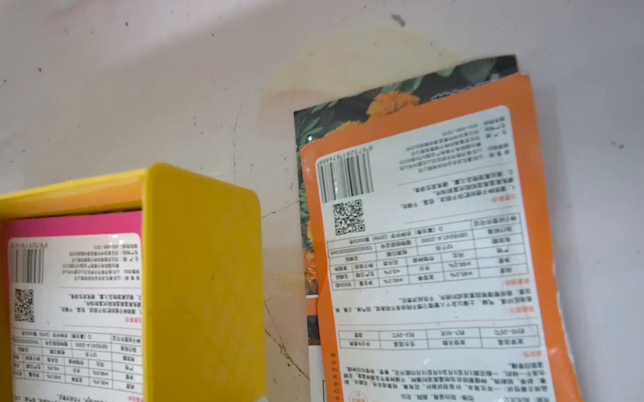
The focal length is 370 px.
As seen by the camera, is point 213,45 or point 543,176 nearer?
point 543,176

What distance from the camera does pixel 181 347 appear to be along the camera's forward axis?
95 millimetres

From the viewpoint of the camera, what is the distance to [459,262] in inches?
7.59

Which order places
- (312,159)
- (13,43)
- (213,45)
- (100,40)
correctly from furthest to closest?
(13,43)
(100,40)
(213,45)
(312,159)

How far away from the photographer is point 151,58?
0.280 meters

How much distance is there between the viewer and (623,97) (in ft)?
0.615

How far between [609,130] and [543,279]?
0.212ft

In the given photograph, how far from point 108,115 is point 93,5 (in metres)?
0.097

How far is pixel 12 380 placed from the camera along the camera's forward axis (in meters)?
0.164

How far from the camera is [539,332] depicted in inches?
7.14

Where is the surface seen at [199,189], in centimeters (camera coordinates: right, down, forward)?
(-3.8, -0.3, 10.9)

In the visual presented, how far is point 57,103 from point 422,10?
12.33 inches

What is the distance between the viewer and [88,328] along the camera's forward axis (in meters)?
0.158

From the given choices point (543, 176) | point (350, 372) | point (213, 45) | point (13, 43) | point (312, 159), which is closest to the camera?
point (543, 176)

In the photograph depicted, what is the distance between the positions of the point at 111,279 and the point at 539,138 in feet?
0.683

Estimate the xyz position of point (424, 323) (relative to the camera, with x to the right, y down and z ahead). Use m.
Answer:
(0.049, 0.058, 0.194)

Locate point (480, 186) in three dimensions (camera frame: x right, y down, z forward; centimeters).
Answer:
(7.2, -0.5, 19.4)

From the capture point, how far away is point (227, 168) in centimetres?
24.9

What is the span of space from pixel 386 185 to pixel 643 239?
104mm

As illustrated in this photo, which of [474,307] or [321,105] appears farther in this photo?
[321,105]

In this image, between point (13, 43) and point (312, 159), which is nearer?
point (312, 159)

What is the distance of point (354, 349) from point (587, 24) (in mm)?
175

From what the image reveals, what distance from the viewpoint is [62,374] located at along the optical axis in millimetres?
158
